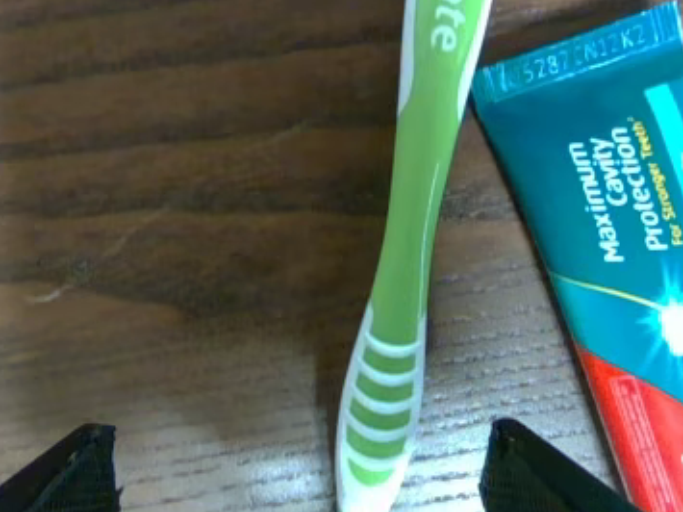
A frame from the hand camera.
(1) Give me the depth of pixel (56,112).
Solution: about 10.6 cm
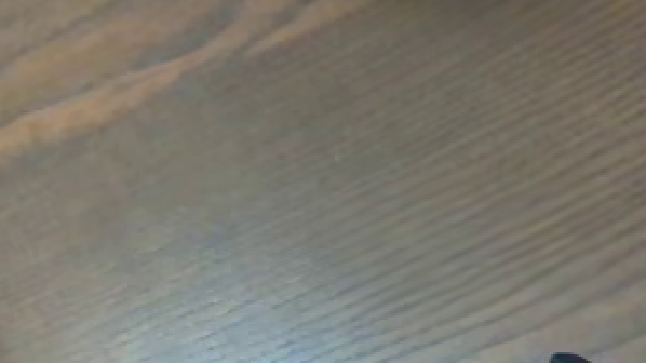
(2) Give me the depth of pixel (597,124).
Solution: about 30.2 cm
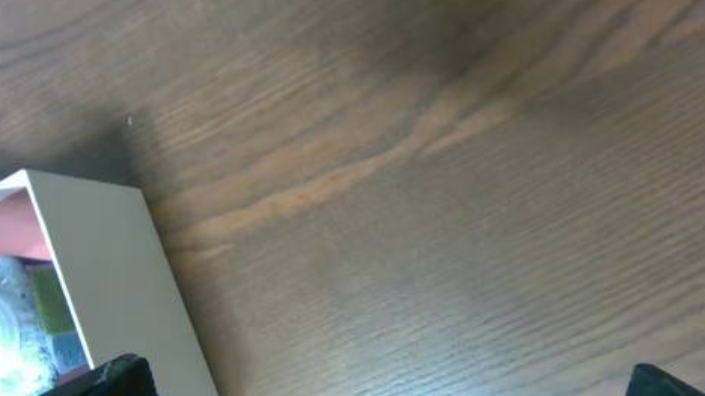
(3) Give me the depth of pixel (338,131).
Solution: about 32.4 cm
